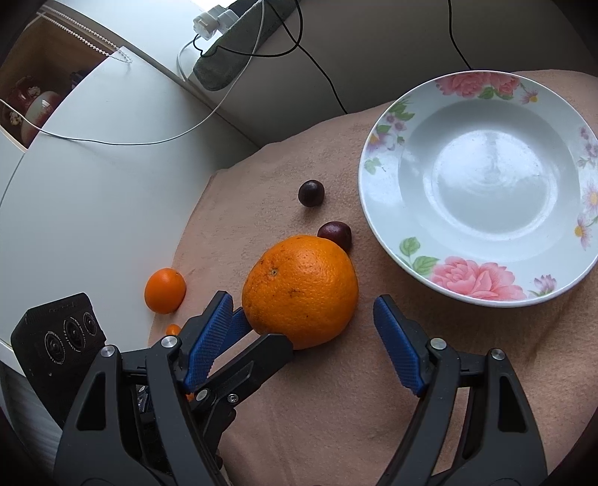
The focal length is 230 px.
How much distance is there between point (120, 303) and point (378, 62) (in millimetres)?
569

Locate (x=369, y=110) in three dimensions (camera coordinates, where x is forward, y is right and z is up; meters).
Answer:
(0.225, 0.078, 0.143)

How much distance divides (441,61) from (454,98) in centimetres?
19.8

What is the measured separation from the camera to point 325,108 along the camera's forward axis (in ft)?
1.254

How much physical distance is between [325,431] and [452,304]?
110 mm

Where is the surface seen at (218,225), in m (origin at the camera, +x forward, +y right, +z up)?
(0.326, -0.121, 0.015)

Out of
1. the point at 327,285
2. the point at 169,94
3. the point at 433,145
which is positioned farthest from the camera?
the point at 169,94

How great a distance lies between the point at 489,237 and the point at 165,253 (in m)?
0.445

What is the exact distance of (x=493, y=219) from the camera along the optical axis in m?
0.100

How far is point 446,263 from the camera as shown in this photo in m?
0.094

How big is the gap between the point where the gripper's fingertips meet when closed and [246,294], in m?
0.034

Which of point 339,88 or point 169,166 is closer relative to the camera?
point 339,88

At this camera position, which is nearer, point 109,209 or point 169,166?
point 109,209

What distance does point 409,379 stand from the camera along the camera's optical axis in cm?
6.1

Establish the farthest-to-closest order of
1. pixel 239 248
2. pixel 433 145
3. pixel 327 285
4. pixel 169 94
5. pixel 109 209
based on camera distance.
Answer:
pixel 169 94, pixel 109 209, pixel 239 248, pixel 433 145, pixel 327 285

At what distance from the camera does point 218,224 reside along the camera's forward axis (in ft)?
1.078

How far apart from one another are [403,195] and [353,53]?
28.4cm

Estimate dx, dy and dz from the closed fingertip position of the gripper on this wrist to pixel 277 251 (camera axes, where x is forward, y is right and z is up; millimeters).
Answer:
(4, -15, 28)

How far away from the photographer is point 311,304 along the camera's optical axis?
0.110m

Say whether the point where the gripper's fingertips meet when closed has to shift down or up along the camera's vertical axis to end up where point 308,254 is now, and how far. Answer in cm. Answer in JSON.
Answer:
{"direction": "up", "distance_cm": 2.7}

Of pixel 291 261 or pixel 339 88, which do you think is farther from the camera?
pixel 339 88

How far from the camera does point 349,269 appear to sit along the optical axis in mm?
125

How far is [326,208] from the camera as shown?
200 mm

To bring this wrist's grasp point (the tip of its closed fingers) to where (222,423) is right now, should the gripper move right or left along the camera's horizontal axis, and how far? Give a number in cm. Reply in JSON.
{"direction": "left", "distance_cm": 3.5}

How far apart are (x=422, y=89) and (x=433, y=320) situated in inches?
6.77

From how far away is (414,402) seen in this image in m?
0.087

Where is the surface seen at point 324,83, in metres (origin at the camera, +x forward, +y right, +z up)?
(0.332, 0.041, 0.261)
